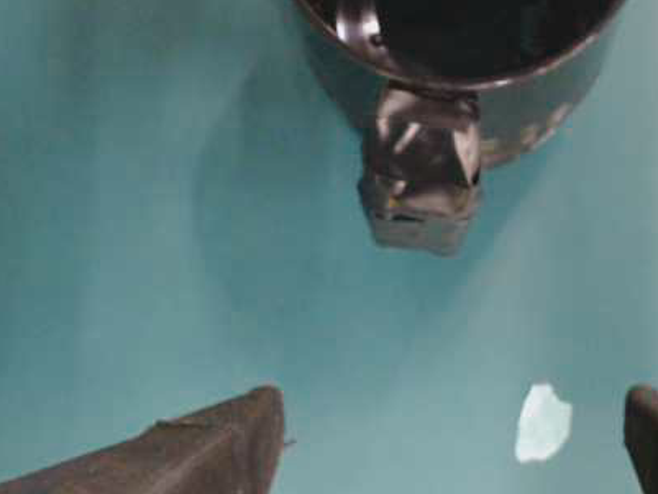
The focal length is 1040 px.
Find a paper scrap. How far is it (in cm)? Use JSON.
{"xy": [542, 425], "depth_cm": 24.9}
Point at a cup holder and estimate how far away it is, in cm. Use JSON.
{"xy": [463, 20], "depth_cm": 25.1}
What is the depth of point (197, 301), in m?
0.251
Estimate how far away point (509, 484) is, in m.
0.248
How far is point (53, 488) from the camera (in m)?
0.110
